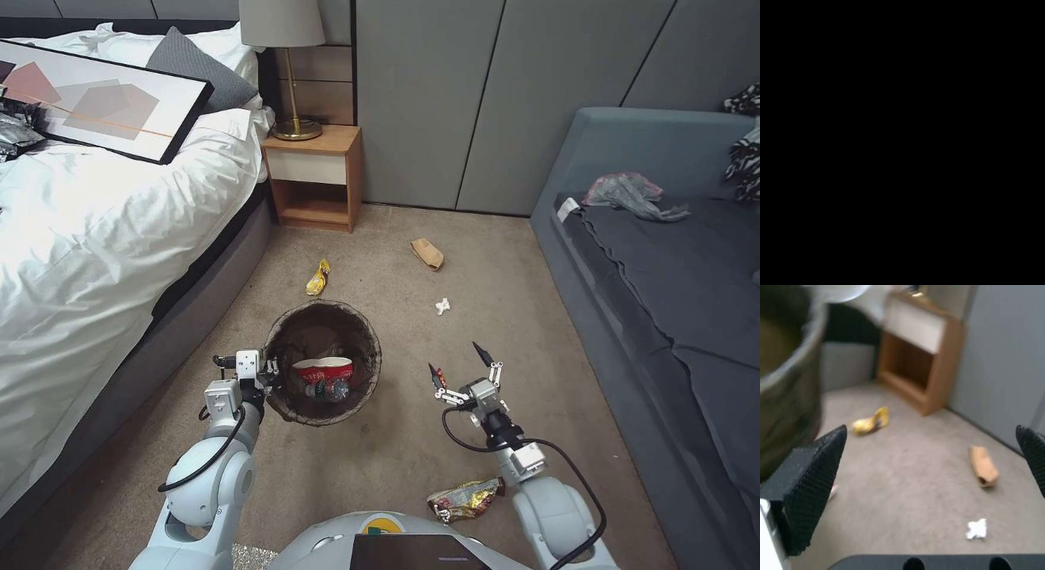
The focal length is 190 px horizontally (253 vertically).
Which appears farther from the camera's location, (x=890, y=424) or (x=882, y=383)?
(x=882, y=383)

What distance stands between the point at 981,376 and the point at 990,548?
2.784 ft

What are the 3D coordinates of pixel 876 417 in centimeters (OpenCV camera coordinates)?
(-11.2, -3.1, 84.5)

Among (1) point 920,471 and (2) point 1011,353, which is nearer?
(1) point 920,471

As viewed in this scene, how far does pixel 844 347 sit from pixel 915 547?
793mm

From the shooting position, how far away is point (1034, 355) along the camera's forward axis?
98.3 cm

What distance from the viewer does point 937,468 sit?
73.9 cm

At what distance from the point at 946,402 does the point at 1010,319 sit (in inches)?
20.66

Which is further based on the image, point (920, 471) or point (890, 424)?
point (890, 424)

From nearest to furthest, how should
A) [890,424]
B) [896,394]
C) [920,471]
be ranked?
[920,471] → [890,424] → [896,394]

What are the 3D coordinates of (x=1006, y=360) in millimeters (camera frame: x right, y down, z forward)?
(601, -292, 1065)

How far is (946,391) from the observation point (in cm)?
124.6

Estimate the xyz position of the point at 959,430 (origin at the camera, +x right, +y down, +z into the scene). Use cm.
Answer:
(32.9, 1.3, 108.4)

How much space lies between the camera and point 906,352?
52.48 inches

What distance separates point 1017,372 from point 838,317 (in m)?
0.968

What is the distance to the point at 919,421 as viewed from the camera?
102.3cm

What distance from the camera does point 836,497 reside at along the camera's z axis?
0.519 m

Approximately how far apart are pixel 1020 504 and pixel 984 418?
56.1cm

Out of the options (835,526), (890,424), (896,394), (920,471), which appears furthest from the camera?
(896,394)

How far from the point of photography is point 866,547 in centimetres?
43.2

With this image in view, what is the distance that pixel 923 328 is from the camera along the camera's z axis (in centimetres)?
98.8

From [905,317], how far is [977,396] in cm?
57.5

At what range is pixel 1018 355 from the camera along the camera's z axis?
40.44 inches
